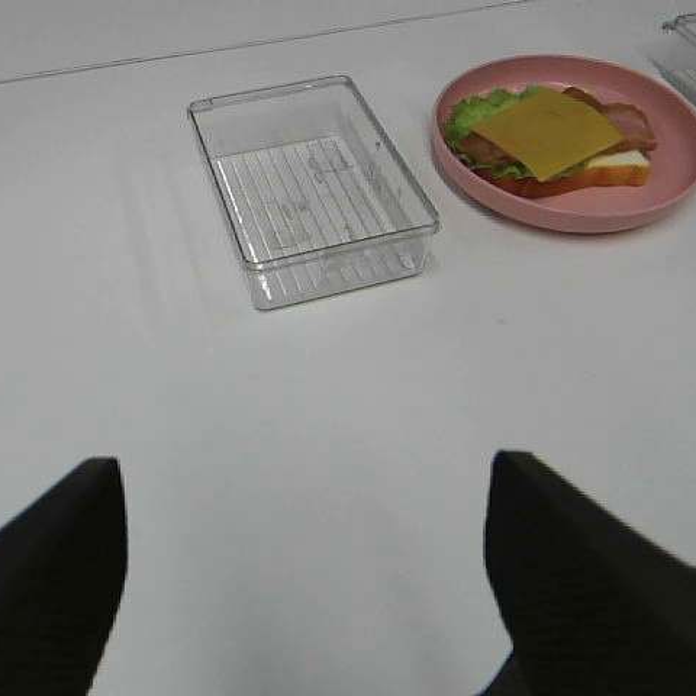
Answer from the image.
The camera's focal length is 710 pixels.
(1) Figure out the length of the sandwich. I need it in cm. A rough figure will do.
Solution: 16 cm.
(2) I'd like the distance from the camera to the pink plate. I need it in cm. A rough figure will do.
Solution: 53 cm.
